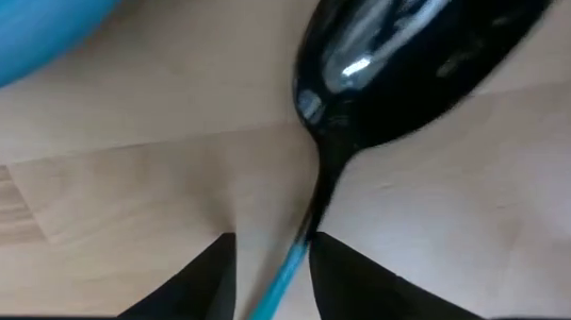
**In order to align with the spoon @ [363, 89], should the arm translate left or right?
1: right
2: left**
1: right

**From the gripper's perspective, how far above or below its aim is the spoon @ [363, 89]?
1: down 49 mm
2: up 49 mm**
2: up 49 mm

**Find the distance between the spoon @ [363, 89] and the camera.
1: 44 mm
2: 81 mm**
2: 81 mm

